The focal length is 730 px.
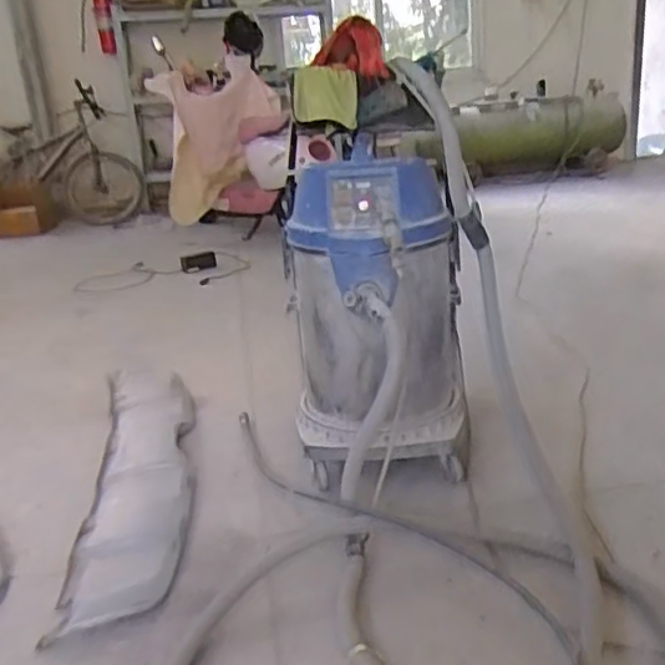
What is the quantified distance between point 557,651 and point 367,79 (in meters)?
1.119

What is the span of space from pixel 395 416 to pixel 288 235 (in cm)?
45.5

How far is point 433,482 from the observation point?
62.44 inches

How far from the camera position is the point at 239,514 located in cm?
166.7

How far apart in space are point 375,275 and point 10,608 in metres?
0.906

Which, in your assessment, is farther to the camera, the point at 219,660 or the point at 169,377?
the point at 169,377

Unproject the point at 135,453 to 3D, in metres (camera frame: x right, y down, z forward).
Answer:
(-0.476, 0.294, 1.806)

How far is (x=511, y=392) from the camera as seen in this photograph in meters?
1.798

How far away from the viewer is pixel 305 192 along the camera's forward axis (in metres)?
1.502

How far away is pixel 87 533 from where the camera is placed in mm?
1505

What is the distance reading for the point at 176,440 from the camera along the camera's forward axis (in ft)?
6.052

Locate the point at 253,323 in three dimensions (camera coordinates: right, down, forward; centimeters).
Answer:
(-25.6, -3.1, 240.7)

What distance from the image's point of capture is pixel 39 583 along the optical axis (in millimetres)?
1429

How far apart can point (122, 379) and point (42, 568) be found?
2.748 ft

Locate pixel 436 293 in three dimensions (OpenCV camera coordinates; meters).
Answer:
(0.226, -0.085, 1.570)

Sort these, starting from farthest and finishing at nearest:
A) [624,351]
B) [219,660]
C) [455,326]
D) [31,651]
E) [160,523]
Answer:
[624,351] → [455,326] → [160,523] → [31,651] → [219,660]

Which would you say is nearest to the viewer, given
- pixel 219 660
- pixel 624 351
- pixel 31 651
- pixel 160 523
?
pixel 219 660

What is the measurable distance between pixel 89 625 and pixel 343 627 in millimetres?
433

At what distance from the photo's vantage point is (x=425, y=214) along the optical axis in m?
1.516

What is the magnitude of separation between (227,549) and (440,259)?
0.728m

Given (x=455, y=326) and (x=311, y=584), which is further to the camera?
(x=455, y=326)

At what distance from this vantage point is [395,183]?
1.419 metres

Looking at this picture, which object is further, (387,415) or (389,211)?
(387,415)
